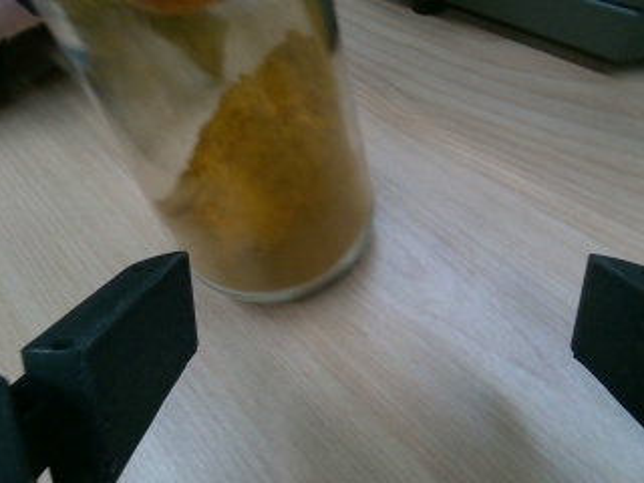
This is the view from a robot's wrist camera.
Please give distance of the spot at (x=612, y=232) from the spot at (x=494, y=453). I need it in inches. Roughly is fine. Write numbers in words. four inches
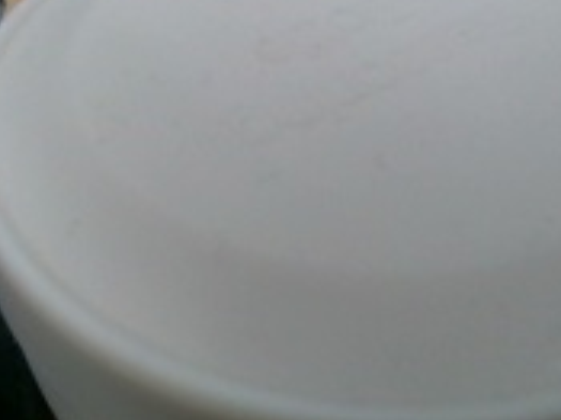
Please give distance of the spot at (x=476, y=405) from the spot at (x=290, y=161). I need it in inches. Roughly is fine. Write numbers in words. one inch
